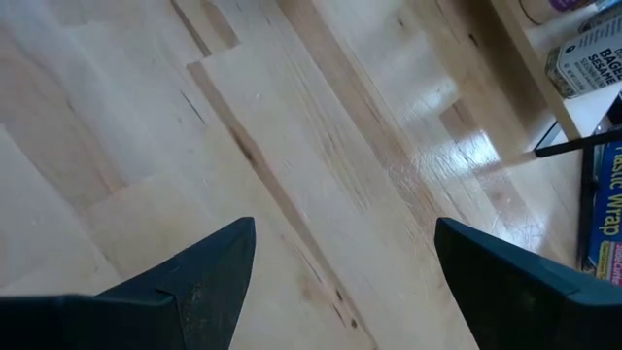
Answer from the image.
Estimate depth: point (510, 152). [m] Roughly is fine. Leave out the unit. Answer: 0.33
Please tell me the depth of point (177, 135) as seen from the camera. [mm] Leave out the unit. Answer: 180
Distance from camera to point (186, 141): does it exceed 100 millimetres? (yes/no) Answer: Yes.
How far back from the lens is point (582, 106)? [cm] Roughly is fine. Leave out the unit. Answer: 32
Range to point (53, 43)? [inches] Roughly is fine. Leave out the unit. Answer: 6
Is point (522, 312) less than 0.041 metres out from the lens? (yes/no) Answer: No.
